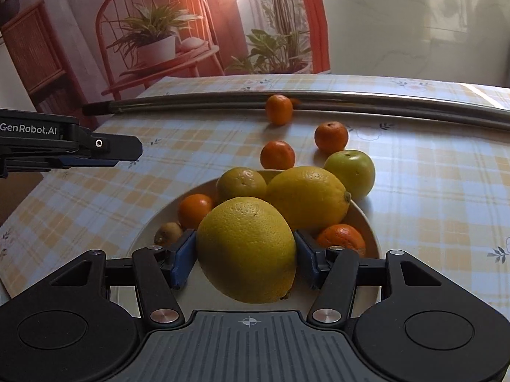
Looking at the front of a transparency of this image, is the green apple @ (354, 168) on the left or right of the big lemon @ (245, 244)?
Right.
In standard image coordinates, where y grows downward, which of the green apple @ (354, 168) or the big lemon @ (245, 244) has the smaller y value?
The green apple.
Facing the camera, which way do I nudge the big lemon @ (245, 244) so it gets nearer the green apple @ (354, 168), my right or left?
Left.
